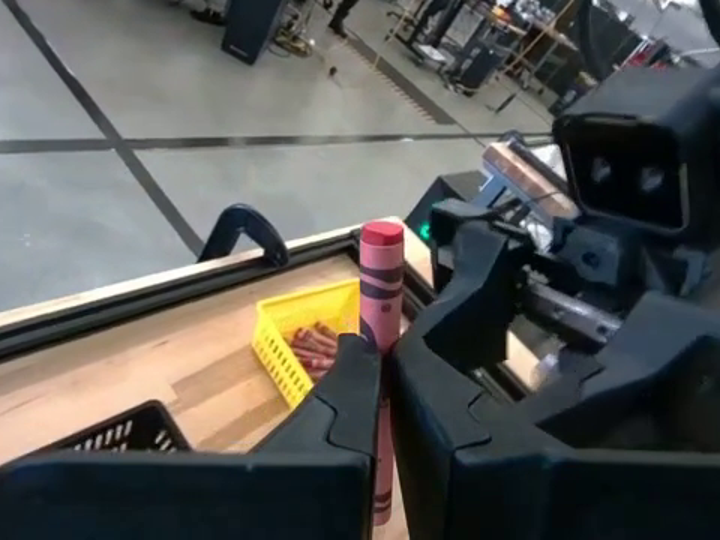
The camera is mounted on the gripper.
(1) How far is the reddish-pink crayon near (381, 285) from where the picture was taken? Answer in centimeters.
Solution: Around 10 cm.
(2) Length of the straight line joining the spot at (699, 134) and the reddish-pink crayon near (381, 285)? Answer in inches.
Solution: ~5 in
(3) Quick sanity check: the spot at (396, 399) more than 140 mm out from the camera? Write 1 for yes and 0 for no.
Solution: 0
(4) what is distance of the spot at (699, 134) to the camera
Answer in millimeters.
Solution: The depth is 151 mm.
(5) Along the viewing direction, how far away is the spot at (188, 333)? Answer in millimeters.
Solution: That's 446 mm.
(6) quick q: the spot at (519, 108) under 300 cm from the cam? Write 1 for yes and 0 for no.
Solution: 0
